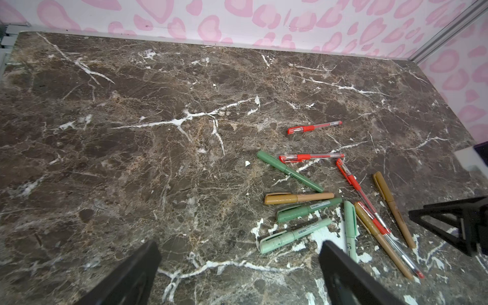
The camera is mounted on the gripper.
Moving forward 3 in along where it's aimed, does the hand stay short of the pens? True or false? True.
L/R offset to the pens from the tips? In inches, please. Answer in a sentence. My estimate is 4.2 in right.
